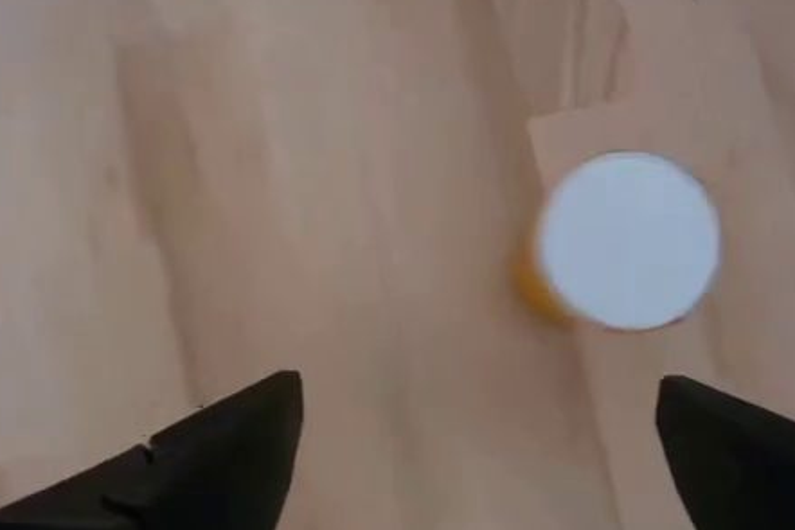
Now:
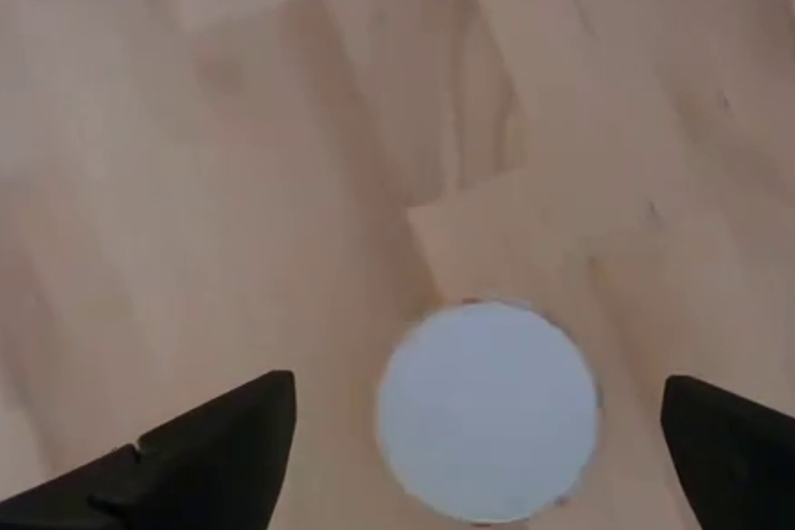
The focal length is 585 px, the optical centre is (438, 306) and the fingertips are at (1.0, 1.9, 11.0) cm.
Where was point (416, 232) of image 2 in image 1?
[533, 139]
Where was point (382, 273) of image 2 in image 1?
[499, 171]
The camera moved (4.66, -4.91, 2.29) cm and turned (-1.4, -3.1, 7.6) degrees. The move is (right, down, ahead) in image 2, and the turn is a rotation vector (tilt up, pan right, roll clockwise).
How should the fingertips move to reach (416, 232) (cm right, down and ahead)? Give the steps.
Same point in image 1: (533, 139)
Lens distortion: small
With the camera's turn undone = (533, 139) rotated by (1.4, 3.1, -7.6) degrees = (542, 108)
Parallax in x = 542 − 416 = 126 px
Pixels from centre = 542 − 438 = 104 px
Depth = (focal length × move right − pixels from centre × move ahead) / parallax = (585 × 4.66 − 104 × 2.29) / 126 = (2726.1 − 238.16) / 126 = 2487.94 / 126 = 19.7 cm
Right of the camera = (x − centre x) × depth / focal length = (416 − 438) × 19.7 / 585 = -0.7 cm
Down from the camera = (y − centre y) × depth / focal length = (232 − 306) × 19.7 / 585 = -2.5 cm
Offset = (right, down, depth) − fingertips = (-0.7, -2.5, 19.7) − (1.0, 1.9, 11.0) = (-1.7, -4.4, 8.7) cm
Would closing now pinch that exact spot? no
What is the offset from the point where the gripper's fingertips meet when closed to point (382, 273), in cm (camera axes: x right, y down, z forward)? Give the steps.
Same point in image 1: (499, 171)
Lens distortion: small
With the camera's turn undone = (499, 171) rotated by (1.4, 3.1, -7.6) degrees = (512, 146)
Parallax in x = 512 − 382 = 130 px
Pixels from centre = 512 − 438 = 74 px
Depth = (focal length × move right − pixels from centre × move ahead) / parallax = (585 × 4.66 − 74 × 2.29) / 130 = (2726.1 − 169.46) / 130 = 2556.64 / 130 = 19.7 cm
Right of the camera = (x − centre x) × depth / focal length = (382 − 438) × 19.7 / 585 = -1.9 cm
Down from the camera = (y − centre y) × depth / focal length = (273 − 306) × 19.7 / 585 = -1.1 cm
Offset = (right, down, depth) − fingertips = (-1.9, -1.1, 19.7) − (1.0, 1.9, 11.0) = (-2.9, -3.0, 8.7) cm
Would closing now pinch that exact spot? no
